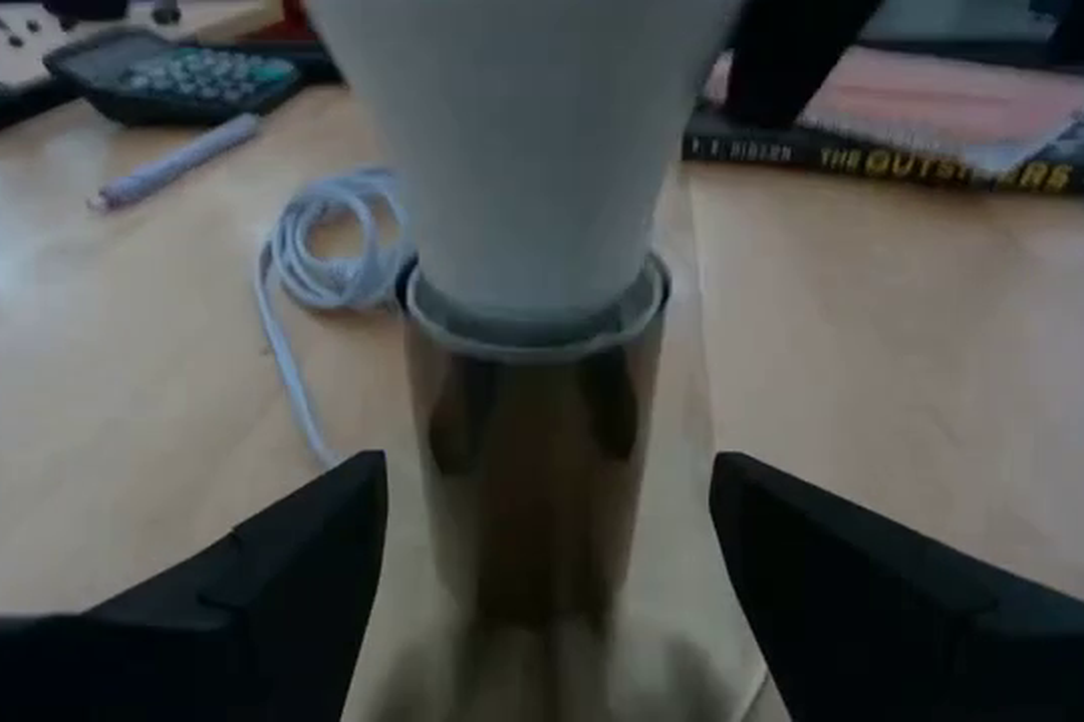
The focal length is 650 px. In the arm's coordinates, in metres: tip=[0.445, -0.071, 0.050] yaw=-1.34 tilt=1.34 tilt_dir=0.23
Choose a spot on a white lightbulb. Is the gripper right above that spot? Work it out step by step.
White lightbulb: at (526, 93)
Going straight down, the gripper lands at: (546, 522)
Gap right in the picture ≈ -0.007 m
Gap up in the picture ≈ -0.016 m, ignoring height (the point only appears above the landing spot because of the viewpoint)
Picture right, in the arm's axes = (cos(yaw), sin(yaw)) = (cos(-1.34), sin(-1.34)) = (0.229, -0.973)
Picture up, in the arm's axes = (-sin(yaw), cos(yaw)) = (0.973, 0.229)
Move = gap right × picture right + gap up × picture up = -0.007 × (0.229, -0.973) + (-0.016) × (0.973, 0.229) = (-0.017, 0.003) m
Goal = tip + move = (0.445, -0.071) + (-0.017, 0.003) = (0.428, -0.068) m
Distance to move = √((-0.017)² + 0.003²) = 0.017 m
Lined up (within 0.02 m)? 0.017 < 0.02, so yes
